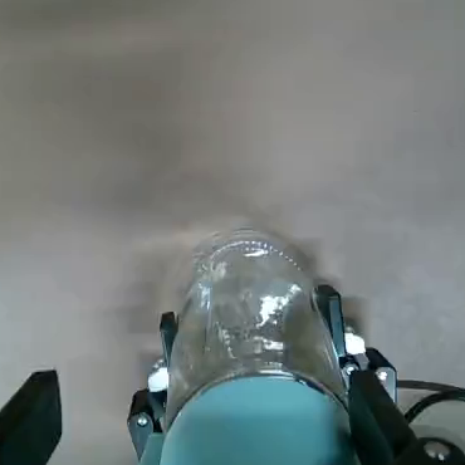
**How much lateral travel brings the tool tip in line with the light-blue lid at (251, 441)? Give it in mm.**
14 to the right

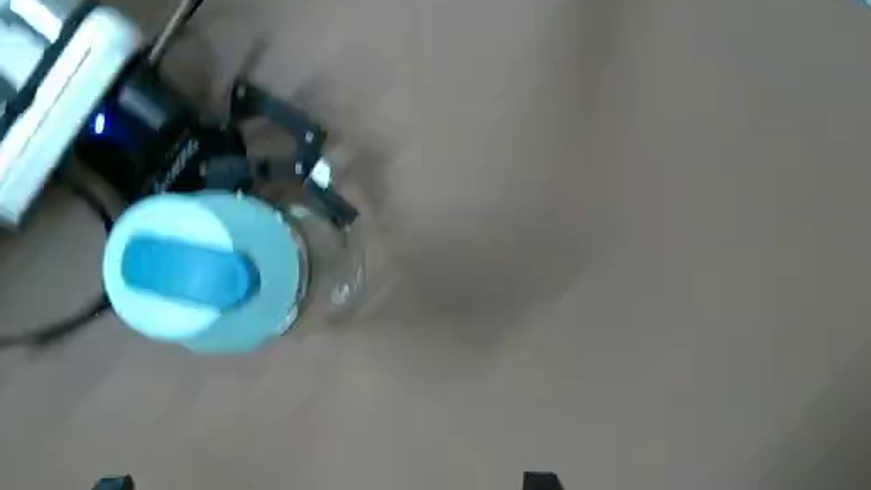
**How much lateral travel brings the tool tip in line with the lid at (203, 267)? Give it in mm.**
51 to the left

